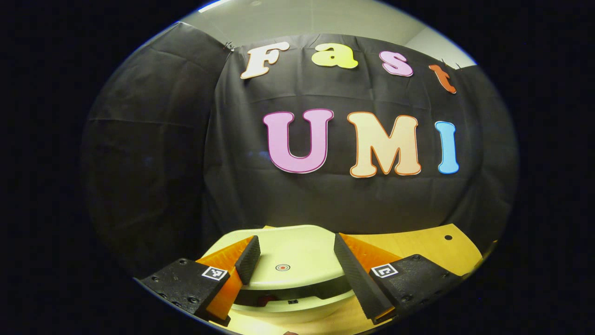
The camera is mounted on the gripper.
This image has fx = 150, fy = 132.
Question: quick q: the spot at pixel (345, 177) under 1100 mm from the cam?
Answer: Yep.

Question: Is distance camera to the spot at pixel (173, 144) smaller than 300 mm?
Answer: Nope.

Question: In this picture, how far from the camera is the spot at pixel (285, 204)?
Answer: 659 mm.

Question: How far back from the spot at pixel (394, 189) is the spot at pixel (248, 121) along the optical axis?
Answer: 95 mm.

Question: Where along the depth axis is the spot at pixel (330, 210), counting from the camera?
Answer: 618 mm.

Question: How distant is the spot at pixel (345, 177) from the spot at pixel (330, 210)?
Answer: 176 mm.

